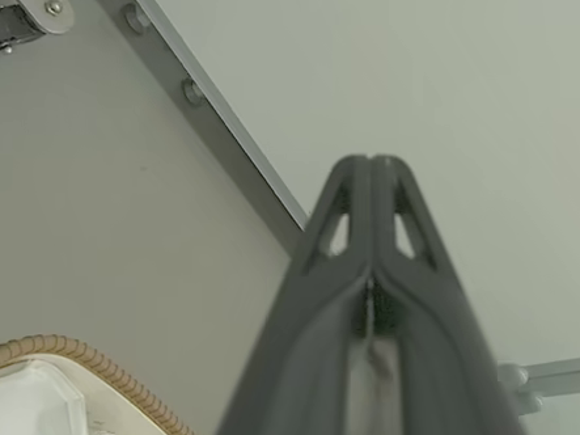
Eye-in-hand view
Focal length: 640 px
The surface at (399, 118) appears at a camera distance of 68.9 cm.
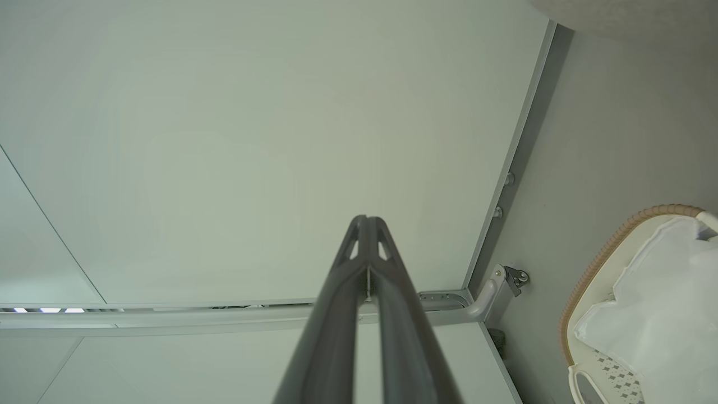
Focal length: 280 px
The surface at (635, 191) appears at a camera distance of 43.8 cm.
